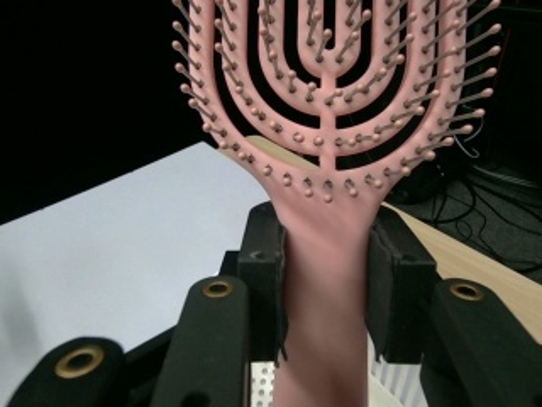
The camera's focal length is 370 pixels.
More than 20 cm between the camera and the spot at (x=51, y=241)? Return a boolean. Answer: True
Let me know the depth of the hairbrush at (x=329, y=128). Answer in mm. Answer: Roughly 74 mm.
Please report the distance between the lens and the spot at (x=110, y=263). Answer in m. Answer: I'd say 0.408 m.
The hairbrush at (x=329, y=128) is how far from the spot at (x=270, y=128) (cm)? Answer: I'd say 1.2 cm.
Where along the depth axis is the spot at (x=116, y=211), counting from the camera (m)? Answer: It's 0.484 m away.
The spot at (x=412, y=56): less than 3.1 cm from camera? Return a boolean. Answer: False
